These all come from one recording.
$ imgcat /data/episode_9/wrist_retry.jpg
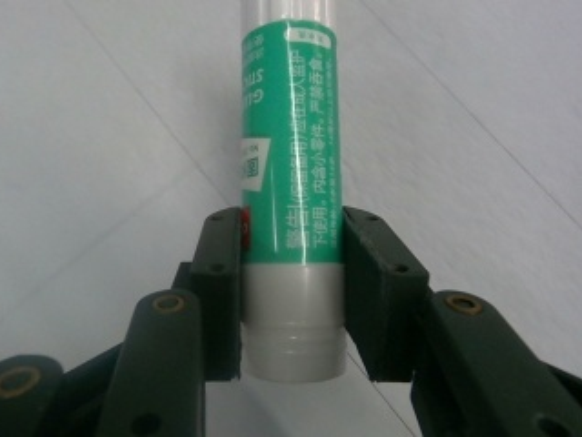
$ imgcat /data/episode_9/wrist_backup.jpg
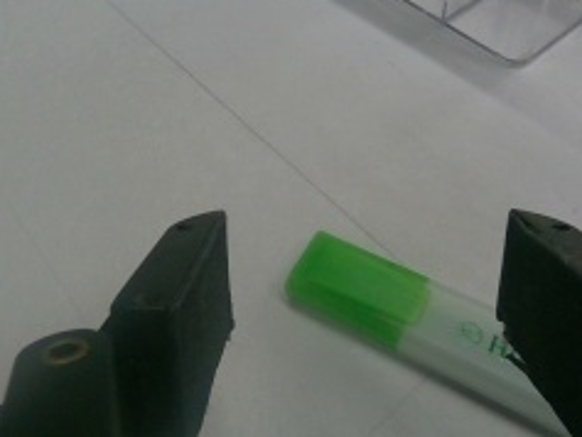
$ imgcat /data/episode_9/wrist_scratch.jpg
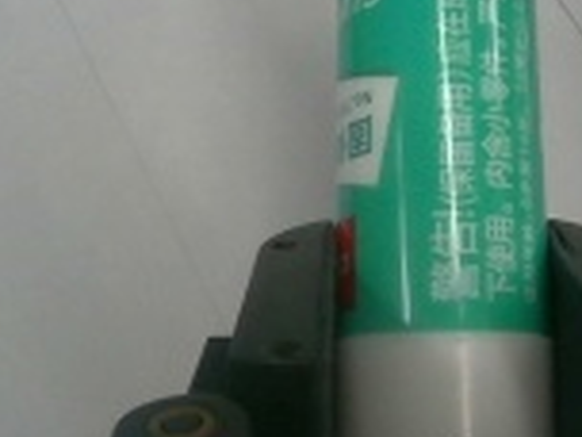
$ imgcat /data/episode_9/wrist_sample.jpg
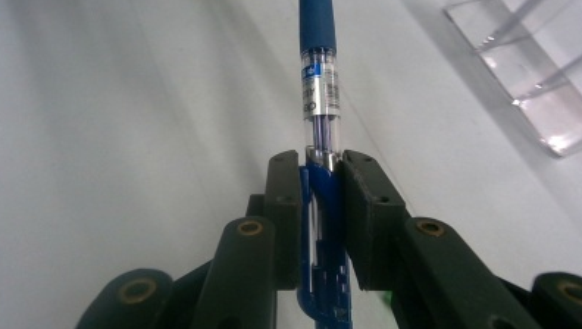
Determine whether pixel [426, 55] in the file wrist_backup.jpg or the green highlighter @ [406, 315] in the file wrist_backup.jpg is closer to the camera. The green highlighter @ [406, 315] in the file wrist_backup.jpg is closer.
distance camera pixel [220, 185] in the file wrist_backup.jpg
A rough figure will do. Close to 21 centimetres.
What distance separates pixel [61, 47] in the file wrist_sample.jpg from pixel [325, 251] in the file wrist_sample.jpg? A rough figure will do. roughly 17 centimetres
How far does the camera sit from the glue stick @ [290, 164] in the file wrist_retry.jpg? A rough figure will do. Its depth is about 8 centimetres.
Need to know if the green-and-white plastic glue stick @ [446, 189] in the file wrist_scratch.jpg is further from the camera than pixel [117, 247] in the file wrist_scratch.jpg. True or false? false
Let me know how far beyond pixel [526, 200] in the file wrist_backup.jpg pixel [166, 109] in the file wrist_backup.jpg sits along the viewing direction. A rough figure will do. Pixel [166, 109] in the file wrist_backup.jpg sits 4 centimetres further back.
